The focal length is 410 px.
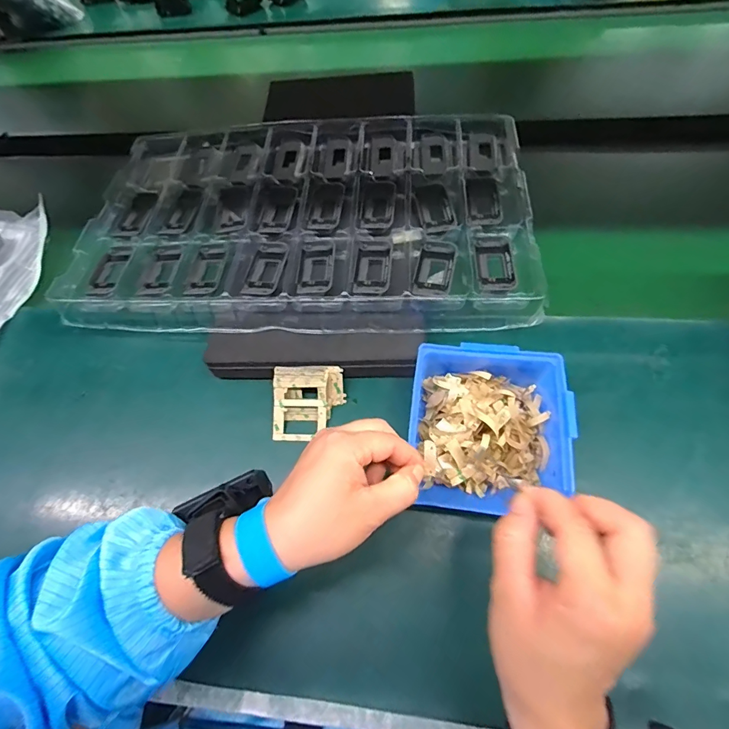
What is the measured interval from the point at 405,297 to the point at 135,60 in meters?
0.817

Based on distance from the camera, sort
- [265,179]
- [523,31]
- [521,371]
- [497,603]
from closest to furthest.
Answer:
[497,603]
[521,371]
[265,179]
[523,31]

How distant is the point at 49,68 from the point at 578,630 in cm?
108.0

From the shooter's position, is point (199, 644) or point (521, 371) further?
point (521, 371)

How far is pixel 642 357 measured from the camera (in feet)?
1.314

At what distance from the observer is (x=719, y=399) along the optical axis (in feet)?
1.263

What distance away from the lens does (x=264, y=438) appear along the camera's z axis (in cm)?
40.9

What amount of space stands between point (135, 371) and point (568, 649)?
1.463ft

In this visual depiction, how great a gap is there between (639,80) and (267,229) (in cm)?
82.2

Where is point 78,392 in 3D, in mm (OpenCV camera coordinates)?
(-308, 30, 443)

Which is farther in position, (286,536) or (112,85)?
(112,85)

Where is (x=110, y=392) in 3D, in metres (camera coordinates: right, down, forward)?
(-0.274, 0.030, 0.444)

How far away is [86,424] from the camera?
1.438ft

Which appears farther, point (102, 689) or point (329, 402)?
point (329, 402)

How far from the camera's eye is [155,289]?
0.443 metres

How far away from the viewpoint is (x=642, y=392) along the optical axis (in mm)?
388

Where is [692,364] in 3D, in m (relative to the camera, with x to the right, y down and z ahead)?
(0.318, 0.000, 0.399)

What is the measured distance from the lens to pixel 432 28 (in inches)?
31.33

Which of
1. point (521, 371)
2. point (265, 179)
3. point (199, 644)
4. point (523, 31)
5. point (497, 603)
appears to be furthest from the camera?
point (523, 31)

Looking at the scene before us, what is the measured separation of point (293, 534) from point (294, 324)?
23.6 centimetres

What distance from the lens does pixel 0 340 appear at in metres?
0.463

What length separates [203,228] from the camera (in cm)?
48.7

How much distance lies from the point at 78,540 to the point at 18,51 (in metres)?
0.937
